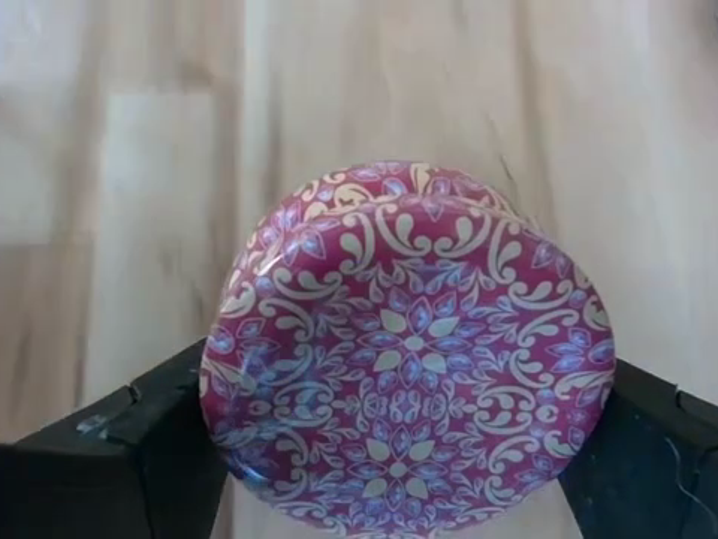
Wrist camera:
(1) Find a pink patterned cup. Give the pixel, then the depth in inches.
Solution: (x=407, y=352), 3 inches
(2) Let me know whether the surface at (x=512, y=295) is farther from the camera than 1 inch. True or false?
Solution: true
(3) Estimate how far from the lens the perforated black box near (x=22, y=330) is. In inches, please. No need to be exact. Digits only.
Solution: can't see any perforated black box
